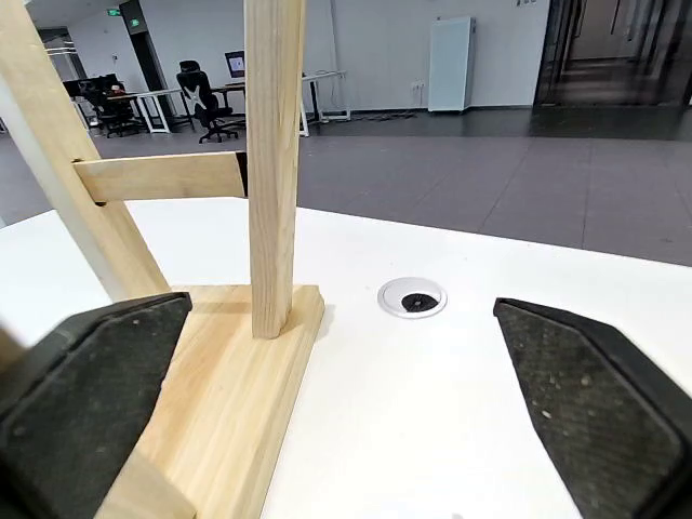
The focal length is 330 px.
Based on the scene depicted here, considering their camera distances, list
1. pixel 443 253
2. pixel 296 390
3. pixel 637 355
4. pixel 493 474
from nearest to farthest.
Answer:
1. pixel 637 355
2. pixel 493 474
3. pixel 296 390
4. pixel 443 253

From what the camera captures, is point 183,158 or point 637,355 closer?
point 637,355

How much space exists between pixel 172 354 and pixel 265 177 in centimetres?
11.4

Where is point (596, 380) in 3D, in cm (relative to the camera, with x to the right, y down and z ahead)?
(4.7, 1.9, 6.1)

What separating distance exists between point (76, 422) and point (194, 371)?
17.0 centimetres

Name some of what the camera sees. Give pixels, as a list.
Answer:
- green wall sign [112, 12]

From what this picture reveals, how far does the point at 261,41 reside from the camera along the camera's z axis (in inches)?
5.89

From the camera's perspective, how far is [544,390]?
0.249 ft

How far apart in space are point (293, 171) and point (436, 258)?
186 mm

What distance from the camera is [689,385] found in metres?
0.187

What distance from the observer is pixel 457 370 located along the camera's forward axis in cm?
21.4

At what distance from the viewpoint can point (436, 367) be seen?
0.217 m

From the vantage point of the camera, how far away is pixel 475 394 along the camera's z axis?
0.650 ft

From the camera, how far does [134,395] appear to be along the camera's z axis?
0.238ft

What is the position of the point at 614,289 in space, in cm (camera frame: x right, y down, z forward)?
(21.6, 0.8, 26.3)

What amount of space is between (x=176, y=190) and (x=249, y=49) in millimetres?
91

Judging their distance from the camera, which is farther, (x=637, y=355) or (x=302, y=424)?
(x=302, y=424)

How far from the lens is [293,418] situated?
0.197 m
